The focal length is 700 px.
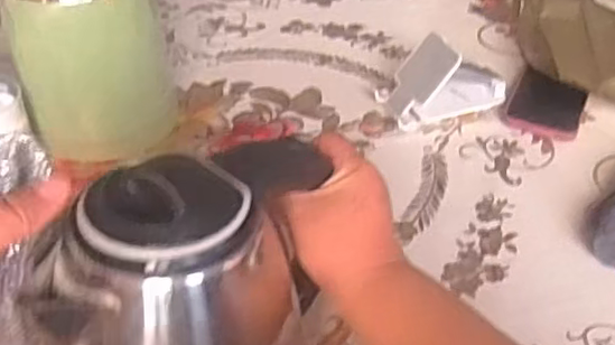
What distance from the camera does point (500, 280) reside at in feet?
1.865

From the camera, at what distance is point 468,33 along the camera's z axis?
87.3 cm

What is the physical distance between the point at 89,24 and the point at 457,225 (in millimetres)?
366

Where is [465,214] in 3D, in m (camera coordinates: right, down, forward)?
(0.144, 0.038, 0.626)

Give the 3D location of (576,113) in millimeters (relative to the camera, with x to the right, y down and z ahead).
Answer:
(300, -66, 746)

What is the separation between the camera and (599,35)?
2.444 feet

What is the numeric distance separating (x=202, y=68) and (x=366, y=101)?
192mm

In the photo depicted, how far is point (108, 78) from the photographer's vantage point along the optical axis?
65.9 cm

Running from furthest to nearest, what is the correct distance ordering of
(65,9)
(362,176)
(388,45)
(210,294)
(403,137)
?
(388,45)
(403,137)
(65,9)
(362,176)
(210,294)

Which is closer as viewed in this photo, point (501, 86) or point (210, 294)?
point (210, 294)

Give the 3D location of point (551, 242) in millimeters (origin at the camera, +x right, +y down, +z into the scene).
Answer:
(217, 63, 599)

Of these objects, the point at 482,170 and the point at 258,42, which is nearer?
the point at 482,170

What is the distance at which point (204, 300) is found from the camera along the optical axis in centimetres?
38.1

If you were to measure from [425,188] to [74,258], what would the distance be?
0.371m

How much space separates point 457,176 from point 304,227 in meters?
0.271

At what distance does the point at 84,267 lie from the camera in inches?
13.88

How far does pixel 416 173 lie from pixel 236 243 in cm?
32.9

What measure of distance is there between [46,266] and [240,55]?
0.493m

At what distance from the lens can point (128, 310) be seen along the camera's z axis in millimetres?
369

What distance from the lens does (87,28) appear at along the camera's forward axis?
24.82 inches

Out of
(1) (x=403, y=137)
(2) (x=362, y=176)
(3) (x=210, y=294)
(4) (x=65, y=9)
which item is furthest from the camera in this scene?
(1) (x=403, y=137)

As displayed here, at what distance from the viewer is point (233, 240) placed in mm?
371

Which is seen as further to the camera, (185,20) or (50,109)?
(185,20)
